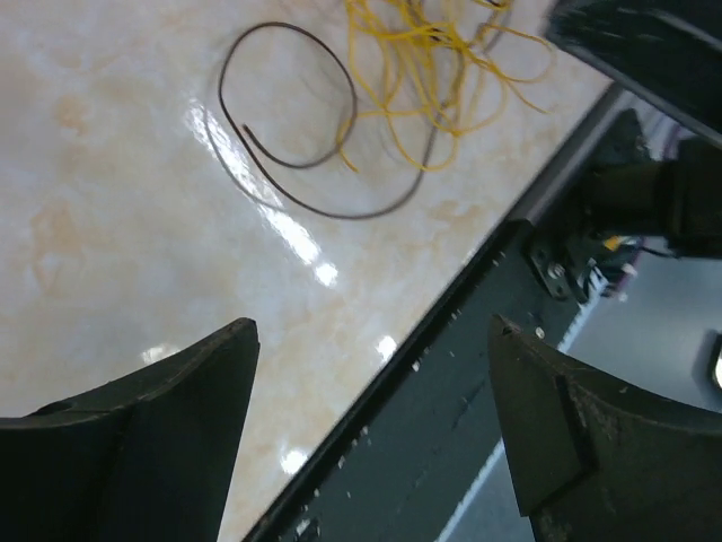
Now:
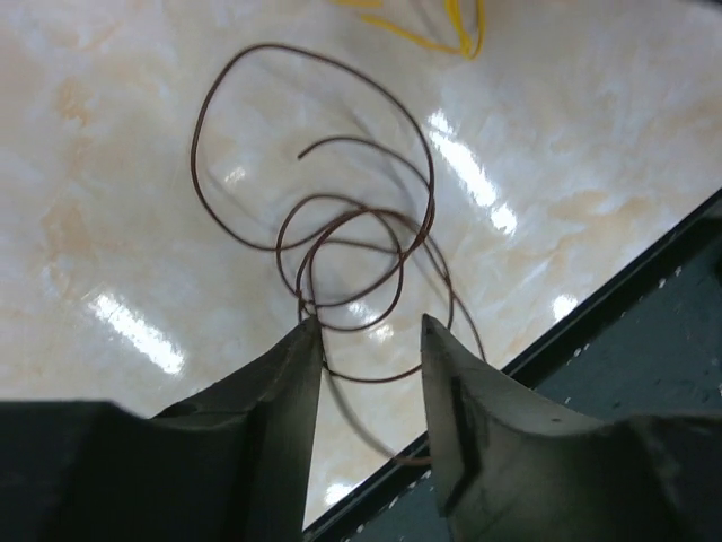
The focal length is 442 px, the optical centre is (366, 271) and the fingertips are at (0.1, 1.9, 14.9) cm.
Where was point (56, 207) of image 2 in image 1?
[46, 207]
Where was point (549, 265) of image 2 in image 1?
[431, 252]
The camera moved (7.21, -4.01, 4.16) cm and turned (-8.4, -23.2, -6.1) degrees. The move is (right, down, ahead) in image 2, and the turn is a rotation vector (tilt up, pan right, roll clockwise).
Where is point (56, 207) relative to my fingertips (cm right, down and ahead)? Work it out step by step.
Same point in image 1: (46, 207)
Lens distortion: small
Without the rotation = (46, 207) rotated by (8.4, 23.2, 6.1) degrees = (270, 135)
Shift in x = 270 - 56 = 214 px
Pixels from centre = 270 - 366 = -96 px
Depth = (focal length * move right - pixels from centre * move ahead) / shift = (442 * 7.21 - (-96) * 4.16) / 214 = (3186.82 - (-399.36)) / 214 = 3586.18 / 214 = 16.8 cm
Right of the camera = (x - centre x) * depth / focal length = (56 - 366) * 16.8 / 442 = -11.8 cm
Down from the camera = (y - centre y) * depth / focal length = (207 - 271) * 16.8 / 442 = -2.4 cm
From the fingertips = (right, down, depth) - fingertips = (-11.8, -2.4, 16.8) - (0.1, 1.9, 14.9) = (-11.9, -4.3, 1.9) cm
If I closed now, would that point be between the fingertips? no
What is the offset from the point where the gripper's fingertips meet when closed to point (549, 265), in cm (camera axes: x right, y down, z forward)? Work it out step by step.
Same point in image 1: (431, 252)
Lens distortion: small
Without the rotation = (431, 252) rotated by (8.4, 23.2, 6.1) degrees = (647, 196)
Shift in x = 647 - 549 = 98 px
Pixels from centre = 647 - 366 = 281 px
Depth = (focal length * move right - pixels from centre * move ahead) / shift = (442 * 7.21 - 281 * 4.16) / 98 = (3186.82 - 1168.96) / 98 = 2017.86 / 98 = 20.6 cm
Right of the camera = (x - centre x) * depth / focal length = (549 - 366) * 20.6 / 442 = 8.5 cm
Down from the camera = (y - centre y) * depth / focal length = (265 - 271) * 20.6 / 442 = -0.3 cm
From the fingertips = (right, down, depth) - fingertips = (8.5, -0.3, 20.6) - (0.1, 1.9, 14.9) = (8.4, -2.2, 5.7) cm
If I closed now, would that point be between the fingertips? no
